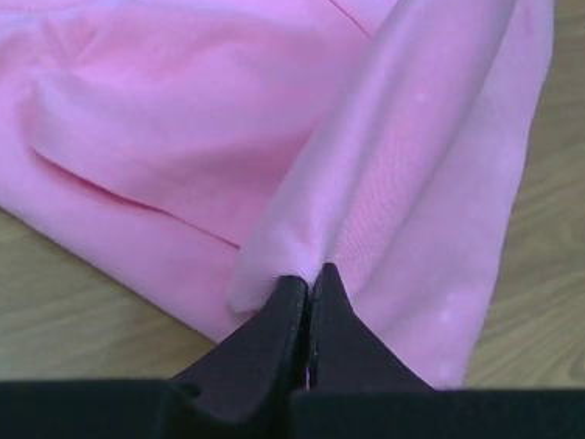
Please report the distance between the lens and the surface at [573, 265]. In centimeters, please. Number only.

35.3

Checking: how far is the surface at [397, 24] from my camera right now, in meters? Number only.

0.168

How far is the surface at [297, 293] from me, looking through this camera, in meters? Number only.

0.121

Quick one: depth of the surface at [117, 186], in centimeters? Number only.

25.1

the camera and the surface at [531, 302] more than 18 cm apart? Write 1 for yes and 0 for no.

1

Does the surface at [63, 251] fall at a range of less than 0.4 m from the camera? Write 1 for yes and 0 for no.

1

